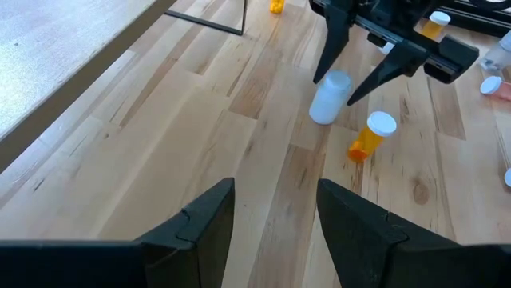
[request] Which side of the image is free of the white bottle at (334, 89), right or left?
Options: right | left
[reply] left
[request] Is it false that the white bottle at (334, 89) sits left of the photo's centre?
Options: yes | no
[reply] yes
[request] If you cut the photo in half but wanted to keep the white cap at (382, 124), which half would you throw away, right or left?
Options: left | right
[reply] left
